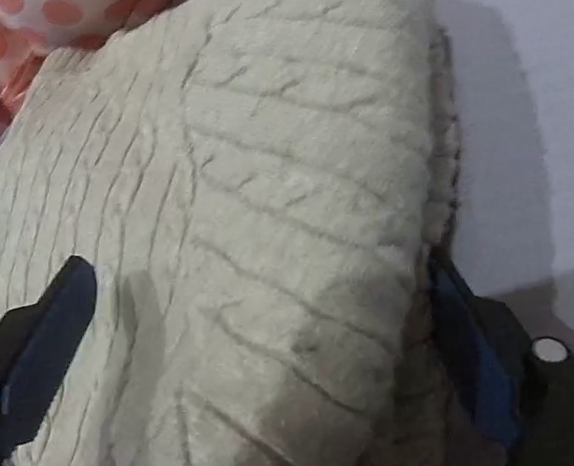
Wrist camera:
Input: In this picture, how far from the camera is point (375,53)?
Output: That's 10.1cm.
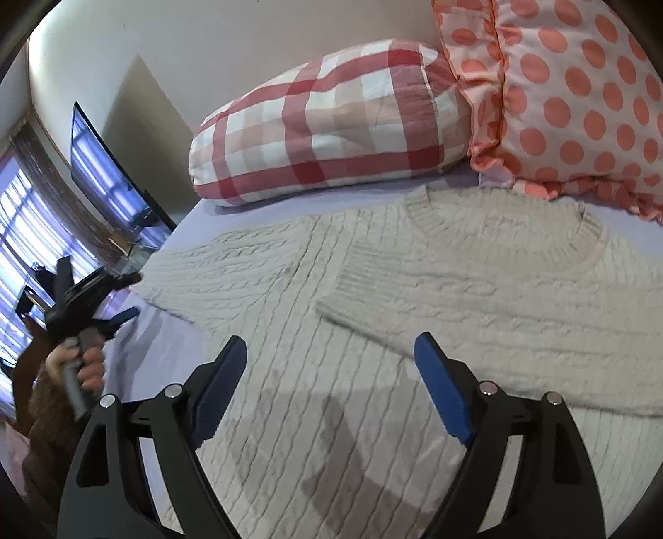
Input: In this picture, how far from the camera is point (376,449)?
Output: That's 12.8cm.
